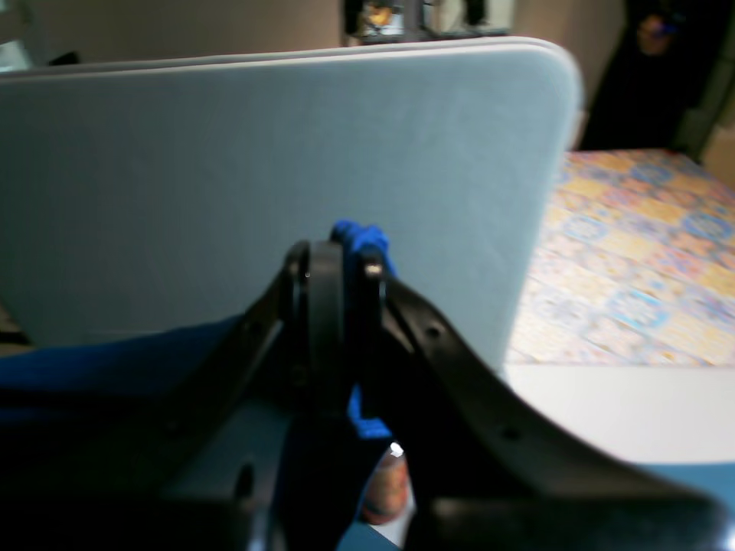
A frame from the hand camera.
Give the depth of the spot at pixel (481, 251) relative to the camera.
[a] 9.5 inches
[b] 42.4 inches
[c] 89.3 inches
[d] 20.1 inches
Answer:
d
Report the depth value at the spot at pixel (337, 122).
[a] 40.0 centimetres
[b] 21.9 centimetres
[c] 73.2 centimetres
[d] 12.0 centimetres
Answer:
a
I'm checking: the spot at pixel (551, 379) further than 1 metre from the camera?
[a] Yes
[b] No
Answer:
b
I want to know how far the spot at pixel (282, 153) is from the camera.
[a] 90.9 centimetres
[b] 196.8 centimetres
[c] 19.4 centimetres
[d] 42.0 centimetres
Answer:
d
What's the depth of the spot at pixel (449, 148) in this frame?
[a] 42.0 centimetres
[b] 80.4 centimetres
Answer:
a
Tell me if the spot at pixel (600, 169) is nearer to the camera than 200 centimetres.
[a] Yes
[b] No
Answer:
a
